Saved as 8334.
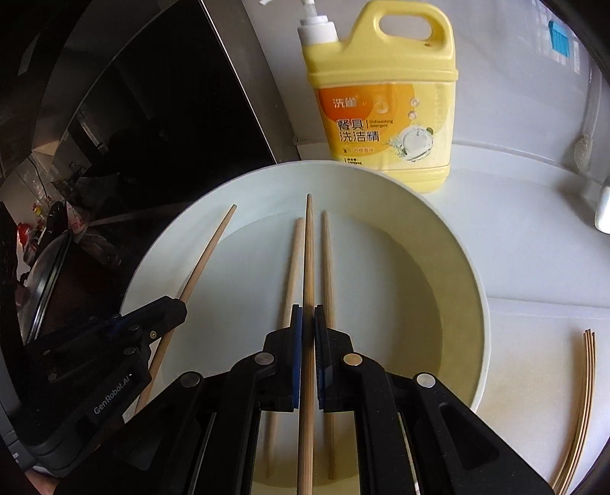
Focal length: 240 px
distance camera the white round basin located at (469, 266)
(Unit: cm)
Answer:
Roughly 11.2 centimeters.
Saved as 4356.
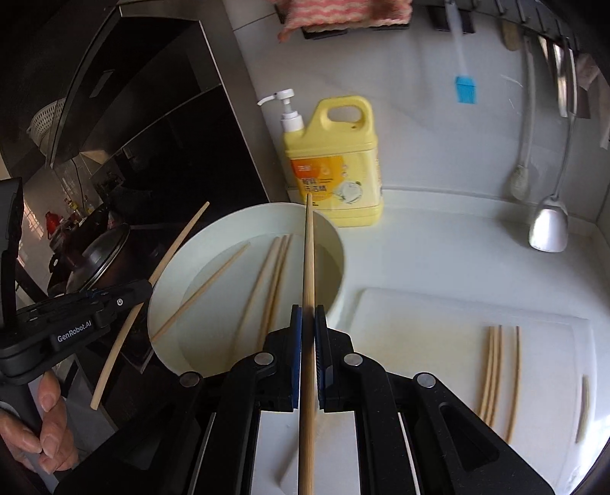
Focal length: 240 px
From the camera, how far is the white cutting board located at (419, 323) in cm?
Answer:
Looks like 24.4 centimeters.
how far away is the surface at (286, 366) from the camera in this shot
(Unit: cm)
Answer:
About 7.5 centimeters from the camera.
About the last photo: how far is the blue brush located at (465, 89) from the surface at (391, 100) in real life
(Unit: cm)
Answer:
It's about 12.8 centimeters.
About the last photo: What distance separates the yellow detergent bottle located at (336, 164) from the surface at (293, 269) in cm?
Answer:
approx 16.4 centimeters
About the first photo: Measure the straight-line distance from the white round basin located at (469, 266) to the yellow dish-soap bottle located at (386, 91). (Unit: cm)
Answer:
About 15.2 centimeters apart.
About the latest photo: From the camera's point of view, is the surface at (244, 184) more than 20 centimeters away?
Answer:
yes
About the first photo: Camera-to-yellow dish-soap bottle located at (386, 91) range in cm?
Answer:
Around 15.0 centimeters.
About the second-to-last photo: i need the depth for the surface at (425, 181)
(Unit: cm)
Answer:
22.6 centimeters or so.
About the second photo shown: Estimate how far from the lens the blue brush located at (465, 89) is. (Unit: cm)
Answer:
18.1 centimeters or so.
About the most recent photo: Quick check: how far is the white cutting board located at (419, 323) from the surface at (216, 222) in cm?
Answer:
It comes to 34.6 centimeters.
